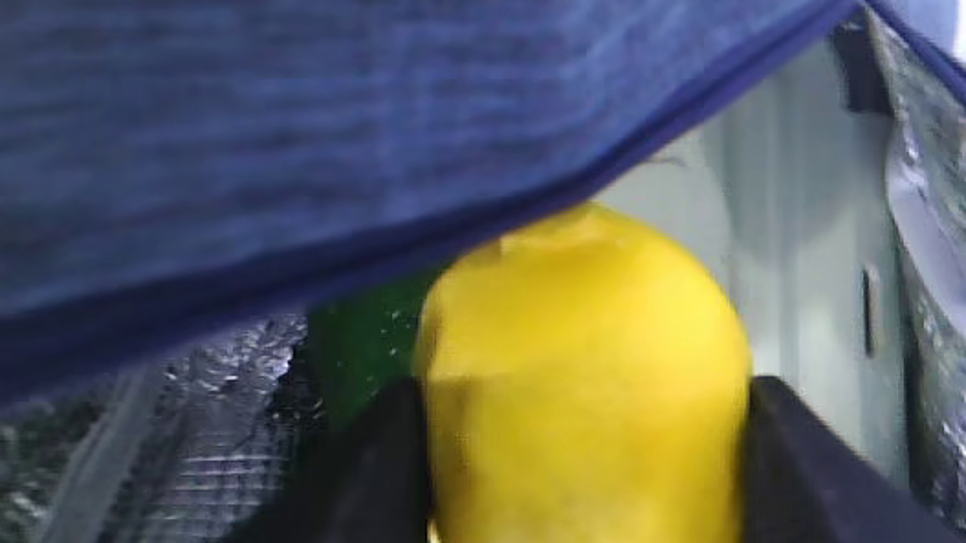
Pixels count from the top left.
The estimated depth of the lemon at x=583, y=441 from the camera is 10.3 centimeters.
